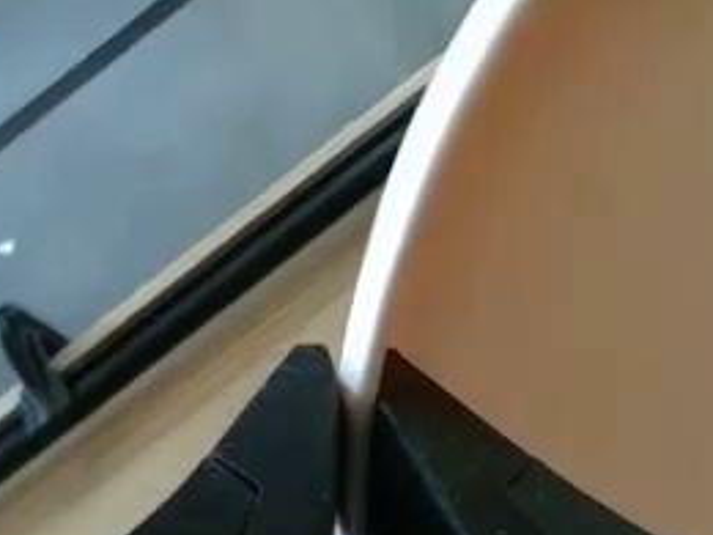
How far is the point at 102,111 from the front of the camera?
183.6cm

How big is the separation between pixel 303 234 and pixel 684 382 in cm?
33.8

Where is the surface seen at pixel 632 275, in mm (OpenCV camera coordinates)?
(36, 1, 121)

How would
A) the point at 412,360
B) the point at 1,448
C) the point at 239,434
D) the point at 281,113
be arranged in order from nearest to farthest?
the point at 239,434, the point at 412,360, the point at 1,448, the point at 281,113

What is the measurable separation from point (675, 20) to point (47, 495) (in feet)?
1.350

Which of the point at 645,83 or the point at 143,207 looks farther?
the point at 143,207

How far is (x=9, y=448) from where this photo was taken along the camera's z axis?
440 millimetres

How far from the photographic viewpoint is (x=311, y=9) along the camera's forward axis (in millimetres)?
1780

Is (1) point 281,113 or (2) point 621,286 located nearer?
(2) point 621,286

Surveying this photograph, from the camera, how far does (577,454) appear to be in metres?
0.124

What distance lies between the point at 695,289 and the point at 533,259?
0.087 feet

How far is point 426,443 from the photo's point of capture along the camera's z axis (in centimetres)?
8.0

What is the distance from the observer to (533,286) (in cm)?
11.5

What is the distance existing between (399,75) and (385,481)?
159.2 centimetres

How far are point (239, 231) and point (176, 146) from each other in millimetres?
1320

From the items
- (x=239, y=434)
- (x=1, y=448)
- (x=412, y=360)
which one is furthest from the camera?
(x=1, y=448)

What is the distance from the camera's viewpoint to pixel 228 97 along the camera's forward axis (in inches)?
68.65

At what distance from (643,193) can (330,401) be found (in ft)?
0.177

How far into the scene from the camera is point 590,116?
4.35 inches

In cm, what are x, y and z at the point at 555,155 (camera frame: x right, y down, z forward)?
(2.4, -1.4, 11.1)

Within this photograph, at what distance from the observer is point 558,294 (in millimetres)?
117

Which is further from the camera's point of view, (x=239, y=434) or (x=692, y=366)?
(x=692, y=366)

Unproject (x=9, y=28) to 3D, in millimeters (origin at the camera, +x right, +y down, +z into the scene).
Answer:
(-846, -582, 2072)
